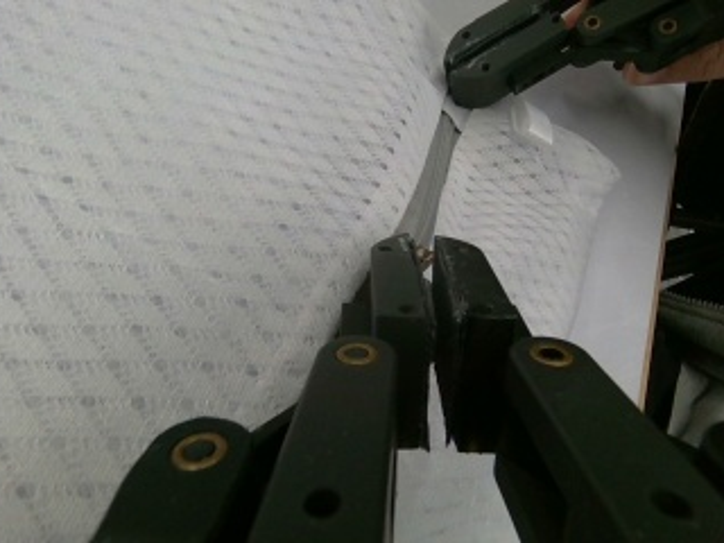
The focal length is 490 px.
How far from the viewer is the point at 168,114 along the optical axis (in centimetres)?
13.1

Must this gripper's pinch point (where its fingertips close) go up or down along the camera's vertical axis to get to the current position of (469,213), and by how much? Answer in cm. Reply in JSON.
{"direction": "up", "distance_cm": 2.3}

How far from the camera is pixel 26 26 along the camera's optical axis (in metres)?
0.120

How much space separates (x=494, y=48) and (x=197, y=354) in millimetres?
136

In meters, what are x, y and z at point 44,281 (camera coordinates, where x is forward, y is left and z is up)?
(0.106, 0.068, -0.002)

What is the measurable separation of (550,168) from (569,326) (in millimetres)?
62

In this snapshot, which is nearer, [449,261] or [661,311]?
[449,261]

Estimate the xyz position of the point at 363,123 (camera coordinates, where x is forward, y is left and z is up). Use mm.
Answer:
(162, 0, 49)

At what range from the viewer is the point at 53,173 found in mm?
113

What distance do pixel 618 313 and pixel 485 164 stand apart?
0.295 ft

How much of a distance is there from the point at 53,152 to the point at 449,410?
4.13 inches

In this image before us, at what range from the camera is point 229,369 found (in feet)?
0.395

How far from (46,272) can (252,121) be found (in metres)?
0.067

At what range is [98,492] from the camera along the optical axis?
3.98 inches

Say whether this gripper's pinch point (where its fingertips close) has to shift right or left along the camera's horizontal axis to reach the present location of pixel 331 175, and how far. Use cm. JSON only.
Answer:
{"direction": "left", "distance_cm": 2.2}

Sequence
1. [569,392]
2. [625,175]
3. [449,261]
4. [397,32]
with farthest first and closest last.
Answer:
[625,175] > [397,32] > [449,261] > [569,392]

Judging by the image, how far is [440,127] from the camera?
0.587 ft

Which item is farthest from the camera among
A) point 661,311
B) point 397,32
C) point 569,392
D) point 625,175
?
point 661,311

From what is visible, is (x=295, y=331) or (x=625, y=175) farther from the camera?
(x=625, y=175)

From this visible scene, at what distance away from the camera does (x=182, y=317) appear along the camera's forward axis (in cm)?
11.8

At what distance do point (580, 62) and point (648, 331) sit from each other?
12.2 centimetres

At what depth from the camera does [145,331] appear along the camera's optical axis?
0.114 m

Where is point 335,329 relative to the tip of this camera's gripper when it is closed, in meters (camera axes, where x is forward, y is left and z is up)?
(0.027, 0.020, -0.014)

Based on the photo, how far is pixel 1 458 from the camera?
0.095m

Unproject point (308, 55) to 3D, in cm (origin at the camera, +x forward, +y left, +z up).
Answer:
(15.9, 1.7, 7.0)

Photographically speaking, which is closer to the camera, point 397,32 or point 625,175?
point 397,32

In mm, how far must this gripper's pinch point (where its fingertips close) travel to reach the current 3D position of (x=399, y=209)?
53
